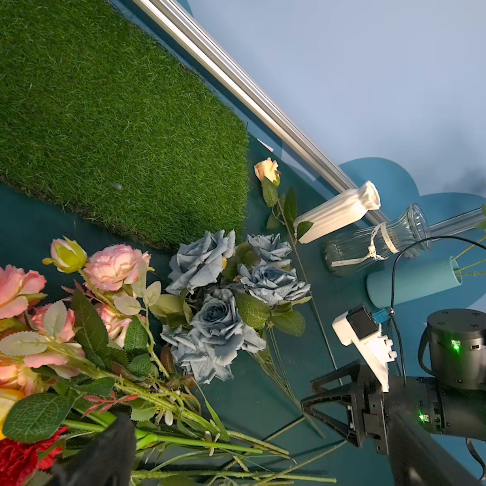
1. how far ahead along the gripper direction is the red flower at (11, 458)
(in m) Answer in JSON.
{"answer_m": 0.052}
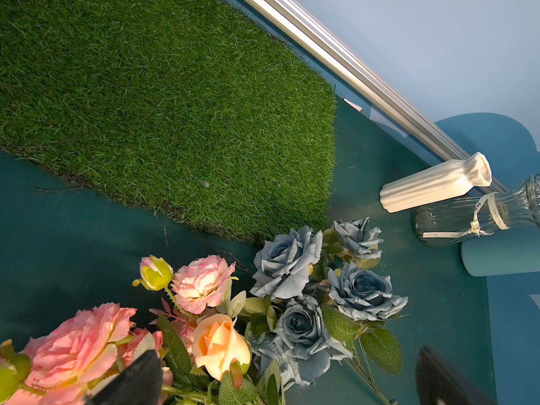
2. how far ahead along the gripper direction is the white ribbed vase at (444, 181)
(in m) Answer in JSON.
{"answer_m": 0.331}
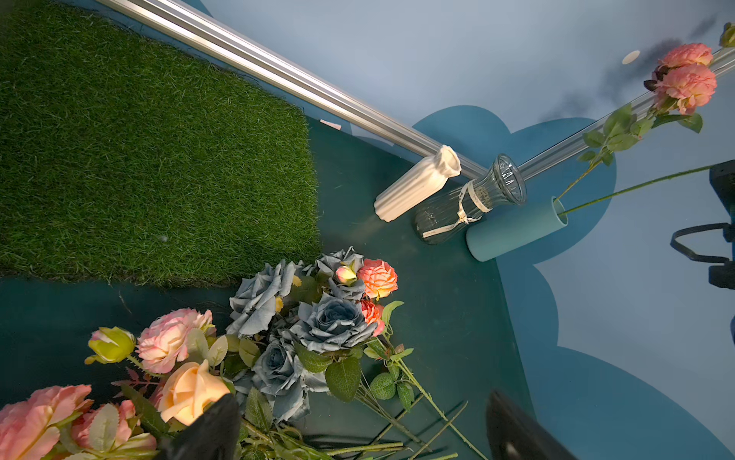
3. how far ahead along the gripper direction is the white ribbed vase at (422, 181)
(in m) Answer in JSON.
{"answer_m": 0.382}
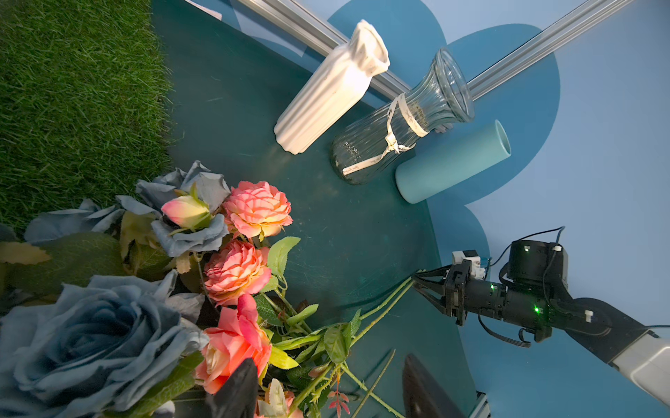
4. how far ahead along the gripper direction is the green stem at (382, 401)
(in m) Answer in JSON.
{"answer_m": 0.152}
